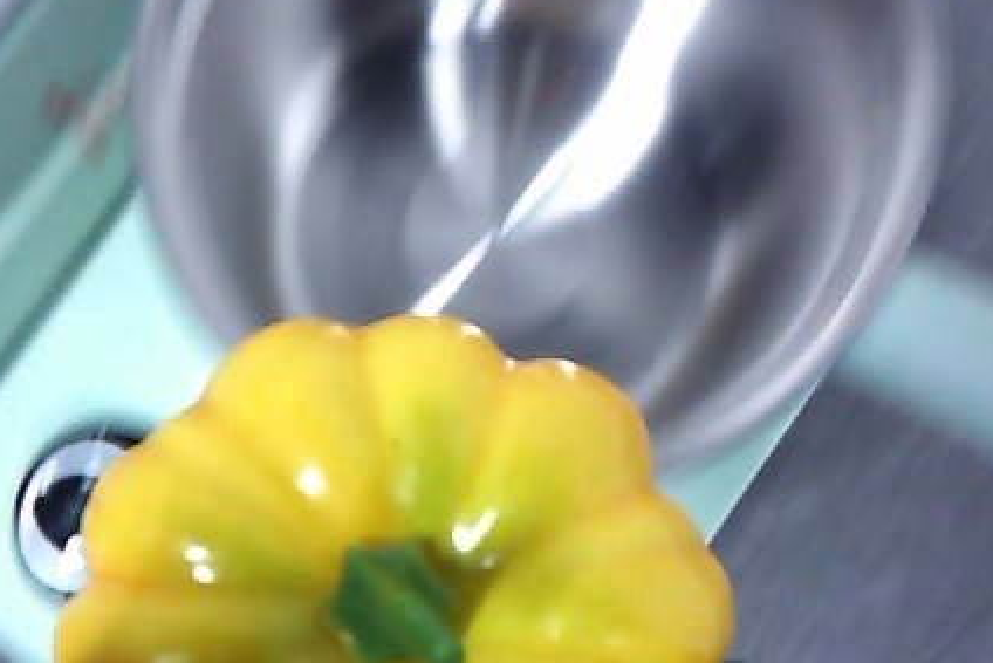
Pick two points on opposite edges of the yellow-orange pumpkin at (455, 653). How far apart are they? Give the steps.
Real size ≈ 6.8 cm
Opposite edges: (57, 653), (722, 653)
Size in pixels = 722 - 57 = 665 px
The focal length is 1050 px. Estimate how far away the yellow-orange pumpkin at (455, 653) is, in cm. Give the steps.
Distance = focal length * real size / size in pixels = 1050 * 6.8 / 665 = 10.7 cm
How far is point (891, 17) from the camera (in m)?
0.20
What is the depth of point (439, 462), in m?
0.11
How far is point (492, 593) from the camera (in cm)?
10.7
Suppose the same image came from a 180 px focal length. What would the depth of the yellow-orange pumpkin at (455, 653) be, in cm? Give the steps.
Distance = focal length * real size / size in pixels = 180 * 6.8 / 665 = 1.8 cm
